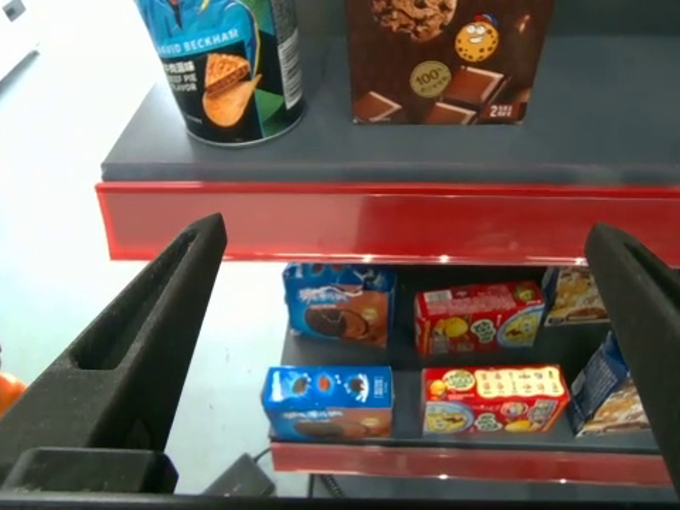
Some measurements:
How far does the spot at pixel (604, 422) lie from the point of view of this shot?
0.464 m from the camera.
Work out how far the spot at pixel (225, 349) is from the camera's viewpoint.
Depth: 1.188 m.
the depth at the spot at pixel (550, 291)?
0.547 m from the camera.
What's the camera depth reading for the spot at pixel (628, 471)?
Maybe 0.482 m.
